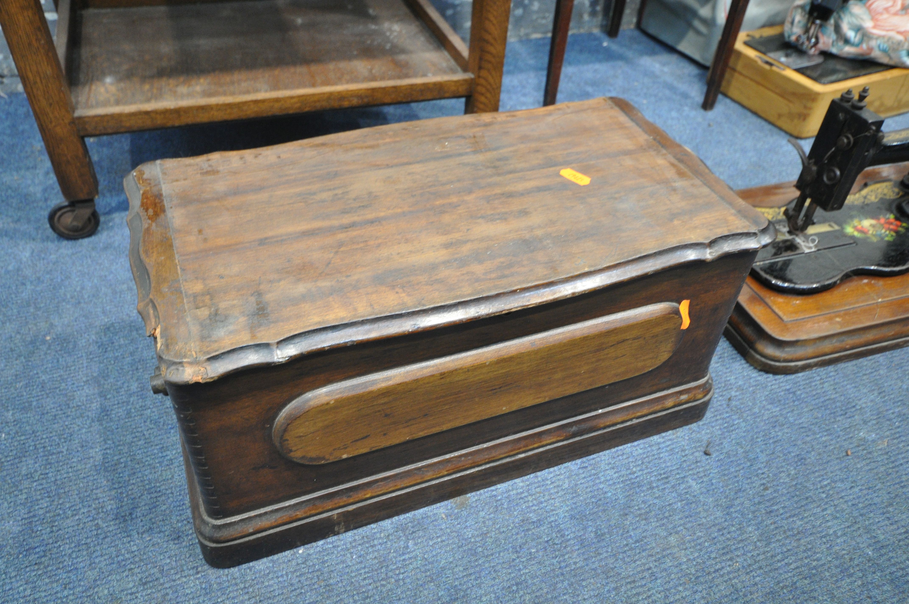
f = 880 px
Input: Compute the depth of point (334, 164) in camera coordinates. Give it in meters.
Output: 0.736 m
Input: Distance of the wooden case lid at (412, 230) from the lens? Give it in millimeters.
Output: 672 mm
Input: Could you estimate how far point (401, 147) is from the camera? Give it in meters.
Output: 0.760 m
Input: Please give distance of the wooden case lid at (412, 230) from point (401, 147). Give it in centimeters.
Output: 11.9 cm
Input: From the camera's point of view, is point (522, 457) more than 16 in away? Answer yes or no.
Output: yes
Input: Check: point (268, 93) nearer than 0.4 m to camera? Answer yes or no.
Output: no
